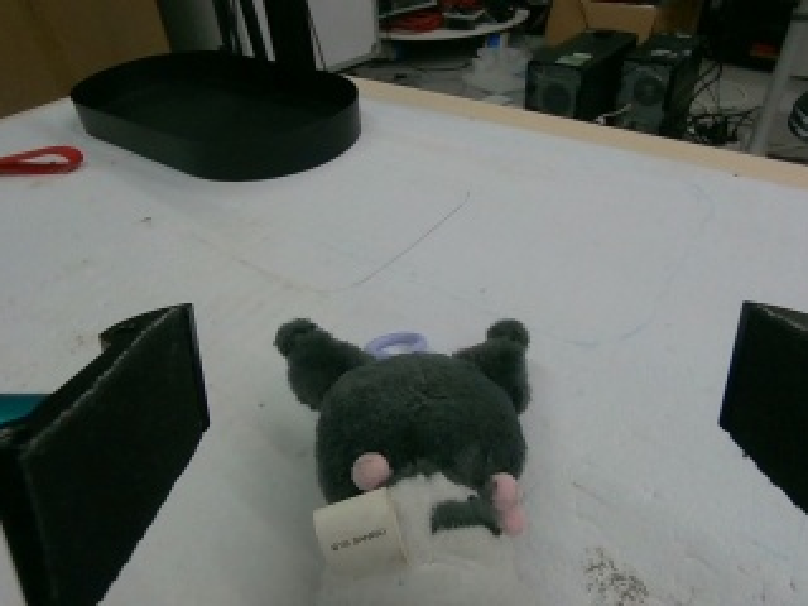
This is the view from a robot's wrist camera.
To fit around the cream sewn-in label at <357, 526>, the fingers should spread 17 mm.
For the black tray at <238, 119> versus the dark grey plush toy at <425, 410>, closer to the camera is the dark grey plush toy.
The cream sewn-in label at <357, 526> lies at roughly 121 mm from the camera.
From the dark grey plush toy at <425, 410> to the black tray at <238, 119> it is 406 mm.
